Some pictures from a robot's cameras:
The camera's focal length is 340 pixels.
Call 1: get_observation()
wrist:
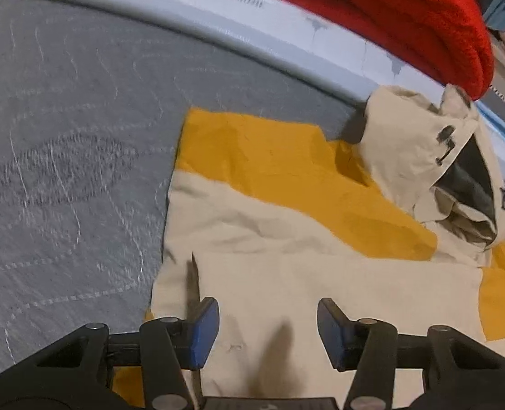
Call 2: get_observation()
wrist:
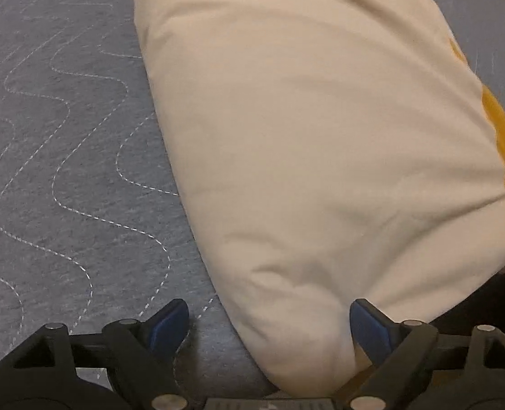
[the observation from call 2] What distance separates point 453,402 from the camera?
Roughly 1.9 inches.
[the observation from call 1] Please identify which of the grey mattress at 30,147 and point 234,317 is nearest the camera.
Point 234,317 is in front.
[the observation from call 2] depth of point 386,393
That's 2.3 inches.
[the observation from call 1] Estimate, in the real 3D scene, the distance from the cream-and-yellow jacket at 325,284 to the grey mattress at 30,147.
The distance is about 10.9 inches.
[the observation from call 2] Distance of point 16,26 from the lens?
The camera is 10.6 inches from point 16,26.
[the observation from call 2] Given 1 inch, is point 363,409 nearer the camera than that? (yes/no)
No.
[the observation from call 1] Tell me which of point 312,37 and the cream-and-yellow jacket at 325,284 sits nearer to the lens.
The cream-and-yellow jacket at 325,284, it seems.
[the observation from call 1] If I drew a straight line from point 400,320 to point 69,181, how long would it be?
Around 11.9 inches, point to point.
